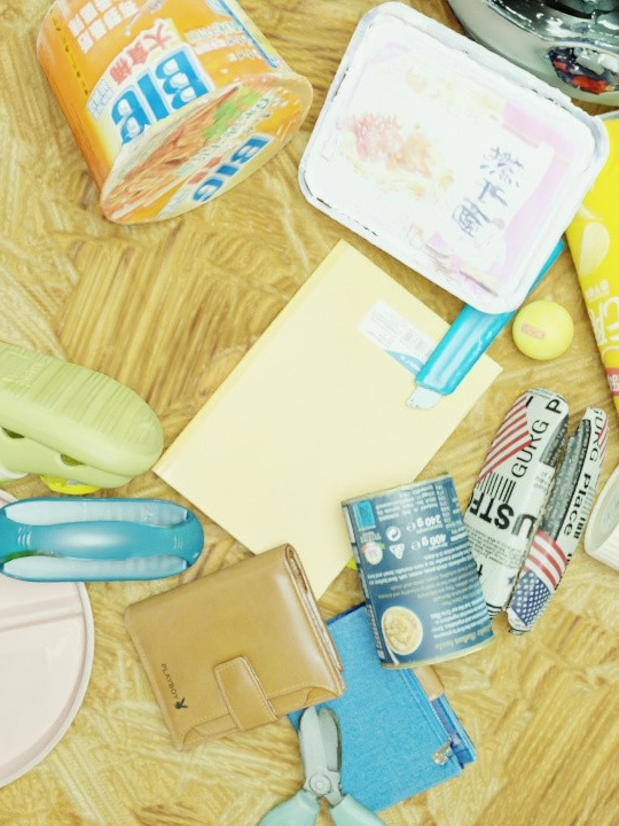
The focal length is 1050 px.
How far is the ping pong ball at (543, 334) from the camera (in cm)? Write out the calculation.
Endpoints: (511, 330), (574, 330)
Physical size ≈ 4.2 cm
Apparent size = 574 − 511 = 63 px
Depth = focal length × physical size ÷ apparent size = 1050 × 4.2 ÷ 63 = 70.0 cm
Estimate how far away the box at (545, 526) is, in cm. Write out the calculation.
Endpoints: (598, 408), (511, 630)
Physical size ≈ 16.2 cm
Apparent size = √((598 − 511)² + (630 − 408)²) = 238 px
Depth = focal length × physical size ÷ apparent size = 1050 × 16.2 ÷ 238 = 71.5 cm
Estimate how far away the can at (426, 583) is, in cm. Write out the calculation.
Endpoints: (394, 488), (440, 662)
Physical size ≈ 11.5 cm
Apparent size = √((440 − 394)² + (662 − 488)²) = 180 px
Depth = focal length × physical size ÷ apparent size = 1050 × 11.5 ÷ 180 = 67.1 cm
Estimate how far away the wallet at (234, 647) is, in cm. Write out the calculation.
Endpoints: (149, 686), (322, 617)
Physical size ≈ 12.4 cm
Apparent size = √((322 − 149)² + (686 − 617)²) = 186 px
Depth = focal length × physical size ÷ apparent size = 1050 × 12.4 ÷ 186 = 70.0 cm
